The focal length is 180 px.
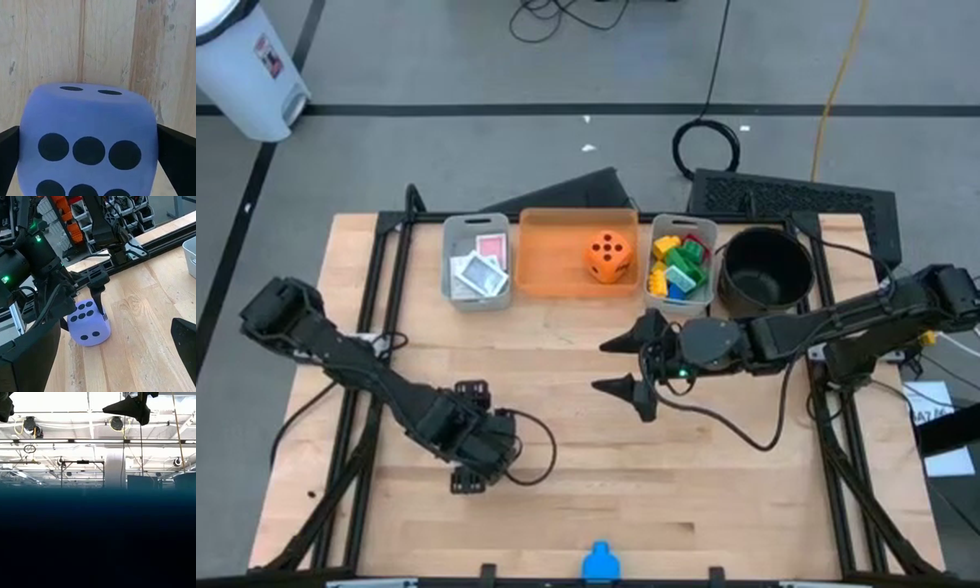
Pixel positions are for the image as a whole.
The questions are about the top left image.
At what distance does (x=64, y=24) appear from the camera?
5.54 inches

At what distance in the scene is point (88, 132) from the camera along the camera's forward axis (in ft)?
0.30

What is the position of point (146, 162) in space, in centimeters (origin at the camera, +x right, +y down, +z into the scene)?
(2.4, 3.4, 9.6)

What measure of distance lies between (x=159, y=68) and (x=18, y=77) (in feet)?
0.40

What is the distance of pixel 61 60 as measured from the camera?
14.7 cm

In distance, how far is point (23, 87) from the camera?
0.15 metres

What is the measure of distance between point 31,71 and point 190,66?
13.2 cm

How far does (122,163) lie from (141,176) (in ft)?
0.04

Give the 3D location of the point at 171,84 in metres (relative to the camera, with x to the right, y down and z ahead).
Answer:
(0.061, -0.012, 0.159)

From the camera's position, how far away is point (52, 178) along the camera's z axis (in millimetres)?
90

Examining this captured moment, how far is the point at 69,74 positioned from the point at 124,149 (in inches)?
3.29

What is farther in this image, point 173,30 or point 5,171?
point 173,30

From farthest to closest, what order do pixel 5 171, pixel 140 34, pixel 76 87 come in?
1. pixel 140 34
2. pixel 76 87
3. pixel 5 171

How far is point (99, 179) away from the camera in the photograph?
9.2 cm

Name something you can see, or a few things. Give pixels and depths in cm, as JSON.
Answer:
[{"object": "purple die", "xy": [88, 142], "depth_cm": 9.0}]

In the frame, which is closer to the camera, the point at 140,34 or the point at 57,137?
the point at 57,137

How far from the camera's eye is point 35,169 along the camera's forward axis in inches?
3.51

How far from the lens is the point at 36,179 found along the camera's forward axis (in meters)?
0.09
